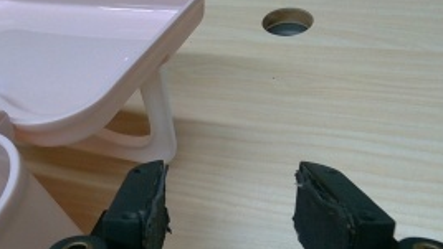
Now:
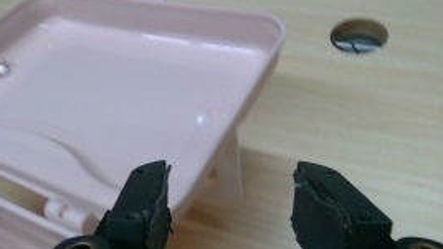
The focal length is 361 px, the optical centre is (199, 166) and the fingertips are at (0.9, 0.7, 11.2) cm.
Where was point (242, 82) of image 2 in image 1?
[161, 24]
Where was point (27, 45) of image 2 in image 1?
out of view
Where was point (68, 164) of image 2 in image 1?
out of view
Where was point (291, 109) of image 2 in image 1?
[227, 83]
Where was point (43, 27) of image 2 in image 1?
out of view
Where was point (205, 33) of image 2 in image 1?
out of view
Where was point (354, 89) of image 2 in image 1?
[284, 64]
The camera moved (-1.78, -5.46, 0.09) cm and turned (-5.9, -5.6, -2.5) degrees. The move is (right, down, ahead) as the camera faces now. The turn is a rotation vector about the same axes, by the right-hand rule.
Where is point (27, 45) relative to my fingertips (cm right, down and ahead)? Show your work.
In image 1: out of view, so can't triangulate
Estimated depth ≈ 27.7 cm
Right of the camera ≈ -13.3 cm
Down from the camera ≈ -9.4 cm
From the fingertips = (right, down, depth) - fingertips = (-13.3, -9.4, 27.7) - (0.9, 0.7, 11.2) = (-14.2, -10.1, 16.5) cm
Would the fingertips close on that exact spot? no
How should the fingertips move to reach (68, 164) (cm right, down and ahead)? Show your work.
In image 1: out of view, so can't triangulate
Estimated depth ≈ 18.8 cm
Right of the camera = (x - centre x) * depth / focal length = (68 - 199) * 18.8 / 361 = -6.8 cm
Down from the camera = (y - centre y) * depth / focal length = (164 - 166) * 18.8 / 361 = -0.1 cm
From the fingertips = (right, down, depth) - fingertips = (-6.8, -0.1, 18.8) - (0.9, 0.7, 11.2) = (-7.7, -0.8, 7.6) cm
Would the fingertips close on that exact spot? no
